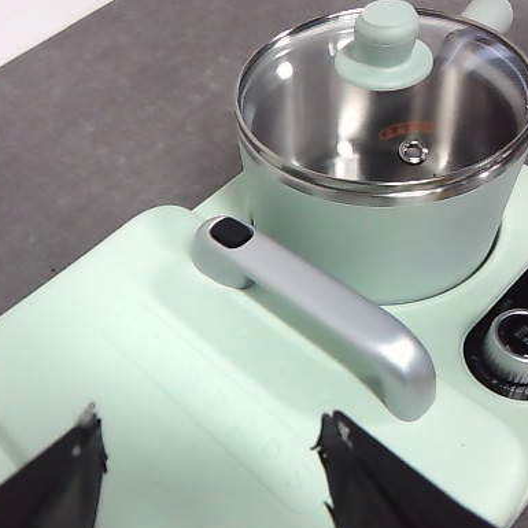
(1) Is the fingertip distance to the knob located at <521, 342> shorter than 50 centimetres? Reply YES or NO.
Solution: YES.
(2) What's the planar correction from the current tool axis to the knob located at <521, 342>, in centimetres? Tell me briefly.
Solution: Shift 15.1 centimetres right and 6.4 centimetres down.
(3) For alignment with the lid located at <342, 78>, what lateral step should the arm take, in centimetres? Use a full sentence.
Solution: The lateral move that lines the hand up with the lid located at <342, 78> is 6.9 centimetres right.
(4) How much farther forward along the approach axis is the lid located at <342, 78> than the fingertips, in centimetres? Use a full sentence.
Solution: The gripper's remaining advance to be level with the lid located at <342, 78> is 25.3 centimetres.
